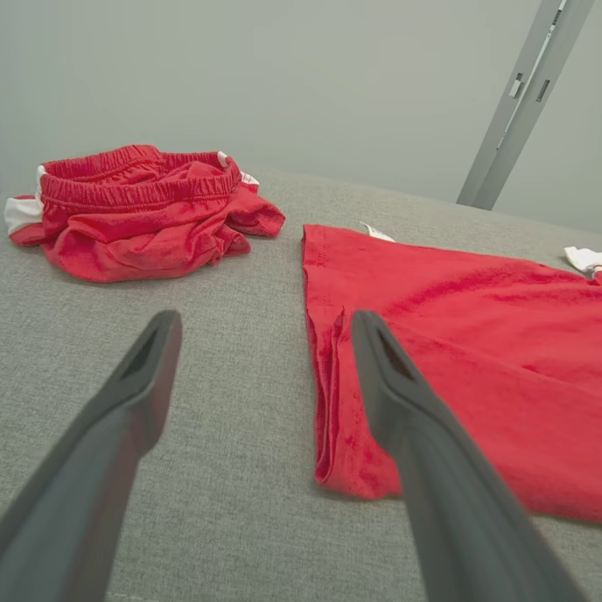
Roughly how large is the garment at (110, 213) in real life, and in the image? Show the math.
Real span ≈ 20.4 cm
Edges: (5, 221), (270, 203)
Span in the image = √((270 − 5)² + (221 − 203)²) = 266 px
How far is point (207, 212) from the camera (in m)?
0.317
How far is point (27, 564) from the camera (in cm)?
5.4
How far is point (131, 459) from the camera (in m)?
0.077
